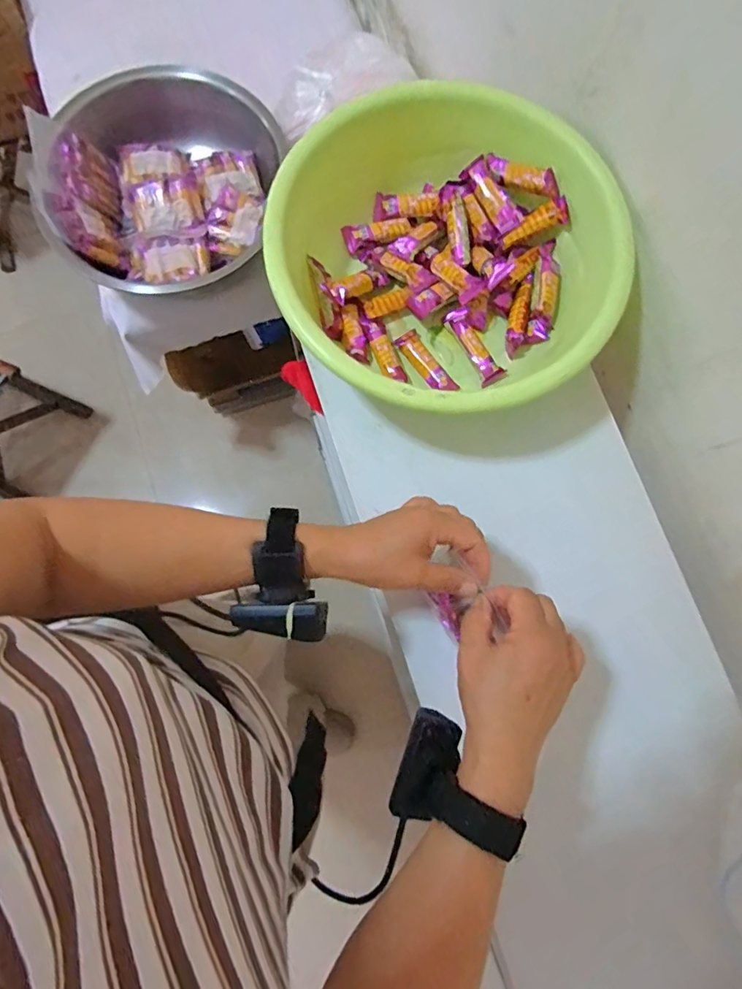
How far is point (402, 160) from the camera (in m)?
0.47
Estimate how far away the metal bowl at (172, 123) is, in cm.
81.3
